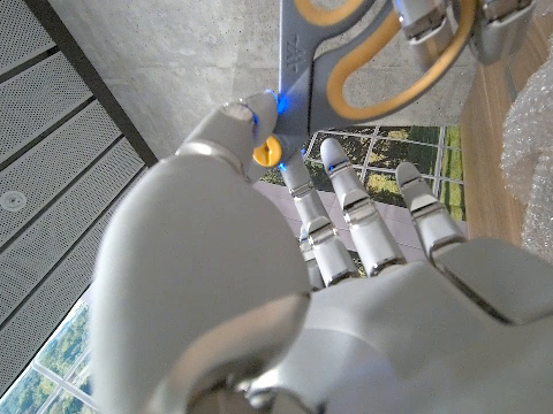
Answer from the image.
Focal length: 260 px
1. The point at <348, 128> — depth? Report lengths in centimetres.
88.6 centimetres, roughly.
2. How far apart, point to point, are the point at <57, 240> and the point at <128, 20>? Report lengths in centimetres.
Best guess: 92.6 centimetres.
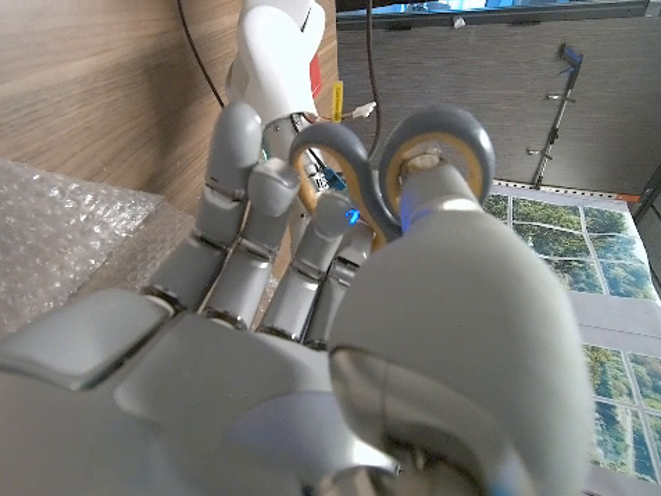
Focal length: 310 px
3. The point at <153, 186> — depth? Report lengths in centimetres.
34.4 centimetres, roughly.
4. How far apart, point to point, are the point at <60, 21> and the scissors @ <439, 116>? Report lengths in centimetres.
Best guess: 31.6 centimetres.
